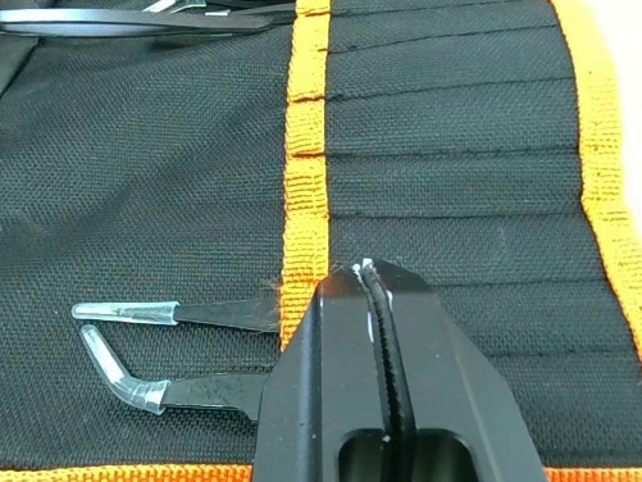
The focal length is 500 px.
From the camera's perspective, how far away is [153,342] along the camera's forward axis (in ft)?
0.347

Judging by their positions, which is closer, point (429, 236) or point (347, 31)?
point (429, 236)

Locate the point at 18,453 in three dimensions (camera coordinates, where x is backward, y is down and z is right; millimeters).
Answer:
(-96, 41, -59)

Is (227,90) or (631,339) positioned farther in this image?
(227,90)

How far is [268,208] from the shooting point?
118 mm

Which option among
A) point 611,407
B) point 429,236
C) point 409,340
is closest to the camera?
point 409,340

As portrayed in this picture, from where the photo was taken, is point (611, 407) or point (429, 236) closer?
point (611, 407)

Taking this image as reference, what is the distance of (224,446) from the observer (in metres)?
0.094

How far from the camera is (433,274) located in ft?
0.353

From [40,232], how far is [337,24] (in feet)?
0.320

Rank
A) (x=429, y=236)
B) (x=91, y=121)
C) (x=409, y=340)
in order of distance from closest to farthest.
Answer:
(x=409, y=340), (x=429, y=236), (x=91, y=121)

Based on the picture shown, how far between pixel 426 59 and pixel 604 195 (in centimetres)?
5.6

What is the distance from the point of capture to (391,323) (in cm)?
7.1

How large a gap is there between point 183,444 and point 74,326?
0.036 meters

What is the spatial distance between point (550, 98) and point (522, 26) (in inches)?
1.16

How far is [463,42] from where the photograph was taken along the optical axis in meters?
0.135

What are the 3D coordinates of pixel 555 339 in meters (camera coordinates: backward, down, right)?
(-0.098, 0.019, 0.045)

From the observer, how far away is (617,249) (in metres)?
0.106

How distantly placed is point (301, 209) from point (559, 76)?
7.2 centimetres

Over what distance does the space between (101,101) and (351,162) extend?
0.073 meters

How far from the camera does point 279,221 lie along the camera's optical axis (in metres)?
0.116

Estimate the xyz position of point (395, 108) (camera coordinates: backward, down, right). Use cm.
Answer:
(-12.4, -3.2, 1.8)

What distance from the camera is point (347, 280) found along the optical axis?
8.2 cm
